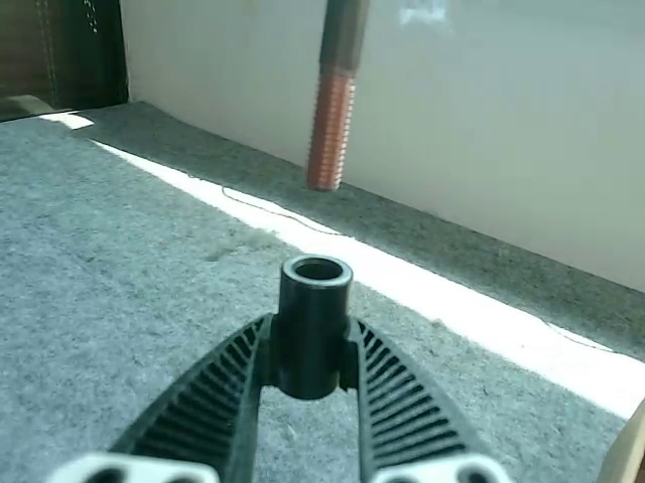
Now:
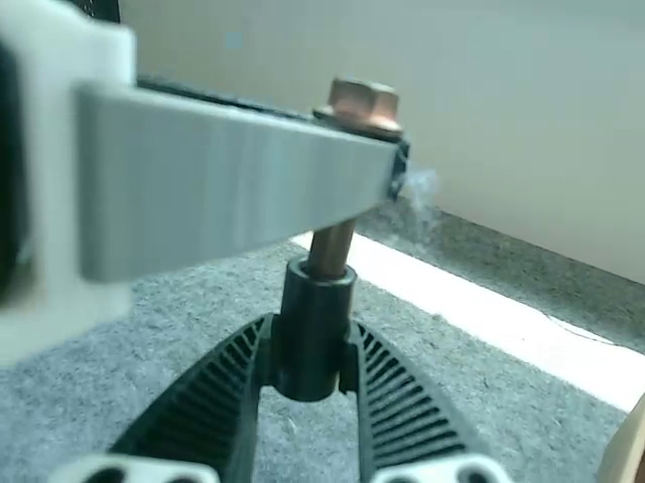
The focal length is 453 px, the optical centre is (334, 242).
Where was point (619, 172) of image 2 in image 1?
[617, 180]
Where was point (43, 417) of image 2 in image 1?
[44, 423]
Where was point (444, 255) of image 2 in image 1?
[444, 262]
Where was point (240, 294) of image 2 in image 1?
[240, 300]
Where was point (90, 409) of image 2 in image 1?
[90, 415]
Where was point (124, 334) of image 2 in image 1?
[124, 340]
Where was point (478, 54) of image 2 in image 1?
[477, 64]
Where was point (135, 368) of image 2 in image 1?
[135, 375]
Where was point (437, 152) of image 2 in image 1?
[437, 160]
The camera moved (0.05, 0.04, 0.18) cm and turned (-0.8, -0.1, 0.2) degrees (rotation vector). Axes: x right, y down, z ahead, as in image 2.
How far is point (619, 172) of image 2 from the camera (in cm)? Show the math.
In image 1: (617, 180)
Lens distortion: small
With the camera's turn undone = (617, 180) rotated by (0.8, 0.1, -0.2) degrees = (618, 172)
Parallax in x = 618 − 619 = -1 px, too small to triangulate
Estimated depth ≈ 39.6 cm
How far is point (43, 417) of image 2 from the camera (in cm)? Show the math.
In image 1: (44, 423)
Lens distortion: small
With the camera's turn undone = (44, 423) rotated by (0.8, 0.1, -0.2) degrees = (47, 417)
Parallax in x = 47 − 43 = 4 px, too small to triangulate
Estimated depth ≈ 23.7 cm
